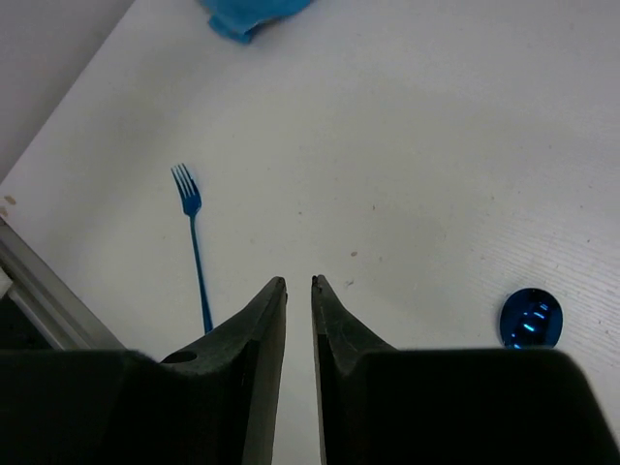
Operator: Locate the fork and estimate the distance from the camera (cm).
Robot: [194, 242], 41.0 centimetres
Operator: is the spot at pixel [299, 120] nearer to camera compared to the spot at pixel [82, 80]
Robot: Yes.
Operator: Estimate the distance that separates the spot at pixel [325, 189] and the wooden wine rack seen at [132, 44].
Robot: I don't see any wooden wine rack in this image.
